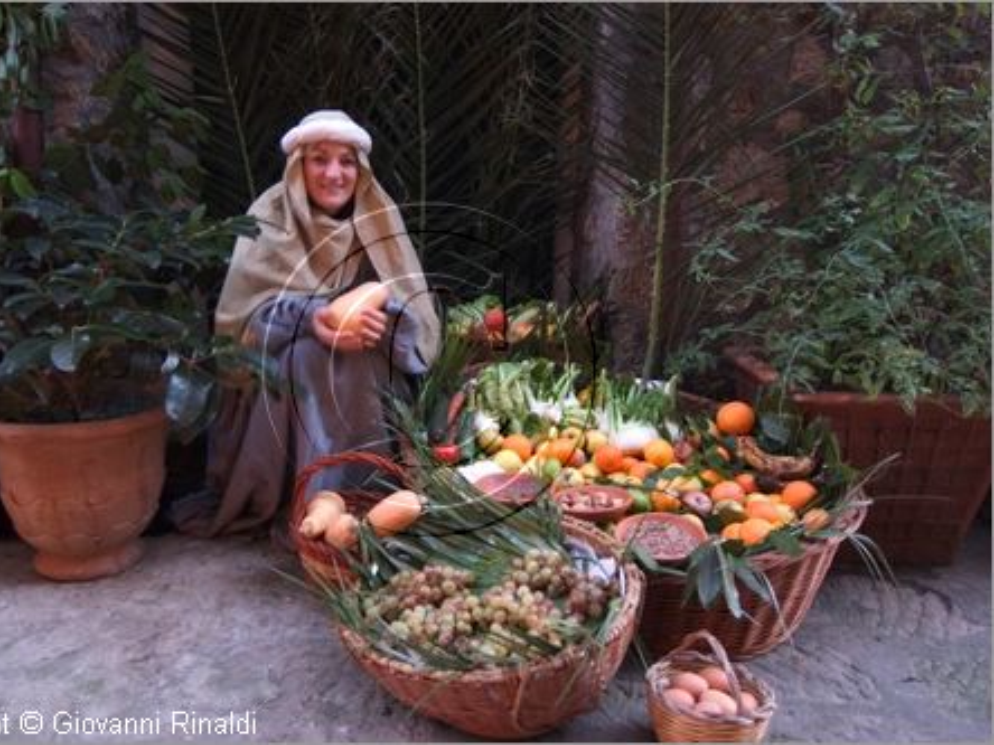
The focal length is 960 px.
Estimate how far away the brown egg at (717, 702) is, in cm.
191.7
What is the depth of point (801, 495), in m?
2.544
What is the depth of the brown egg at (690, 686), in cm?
198.1
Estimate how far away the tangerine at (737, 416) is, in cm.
284.8
